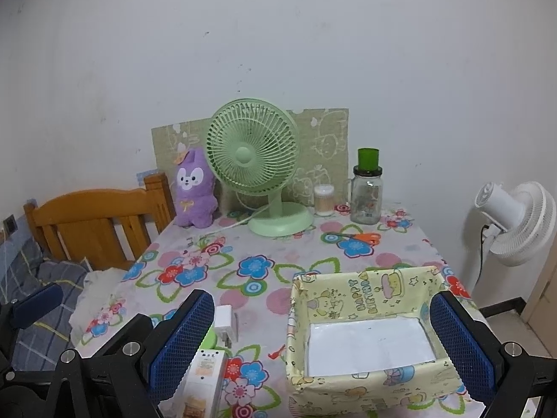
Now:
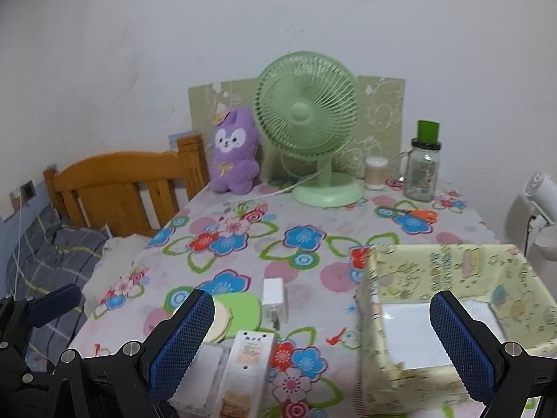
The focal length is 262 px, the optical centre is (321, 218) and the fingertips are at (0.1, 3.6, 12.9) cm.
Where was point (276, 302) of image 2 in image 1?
[225, 325]
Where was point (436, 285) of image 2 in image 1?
[360, 306]
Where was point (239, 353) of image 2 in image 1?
[197, 367]
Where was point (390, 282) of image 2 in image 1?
[317, 305]
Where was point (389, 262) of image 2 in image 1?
[311, 289]
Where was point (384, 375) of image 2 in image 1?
[289, 380]
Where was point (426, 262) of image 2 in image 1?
[346, 288]
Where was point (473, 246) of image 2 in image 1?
[390, 271]
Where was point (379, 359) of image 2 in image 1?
[286, 368]
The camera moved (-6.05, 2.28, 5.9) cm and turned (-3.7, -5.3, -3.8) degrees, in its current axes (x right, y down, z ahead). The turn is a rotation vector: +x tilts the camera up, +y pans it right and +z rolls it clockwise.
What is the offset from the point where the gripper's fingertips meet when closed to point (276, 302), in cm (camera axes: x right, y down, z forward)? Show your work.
Same point in image 1: (225, 325)
Lens distortion: too large to triangulate
Depth by eye ≈ 28.7 cm
Right of the camera ≈ -5.1 cm
Down from the camera ≈ 9.7 cm
From the fingertips = (right, down, depth) - fingertips = (-5.1, 9.7, 28.7) - (0.1, 3.6, 12.9) = (-5.2, 6.1, 15.8) cm
If I closed now, would that point be between the fingertips? no
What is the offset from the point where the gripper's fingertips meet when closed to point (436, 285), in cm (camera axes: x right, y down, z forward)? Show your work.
Same point in image 1: (360, 306)
Lens distortion: too large to triangulate
Depth by eye ≈ 29.6 cm
Right of the camera ≈ 14.4 cm
Down from the camera ≈ 8.3 cm
From the fingertips = (right, down, depth) - fingertips = (14.4, 8.3, 29.6) - (0.1, 3.6, 12.9) = (14.3, 4.7, 16.7) cm
If I closed now, would that point be between the fingertips? no
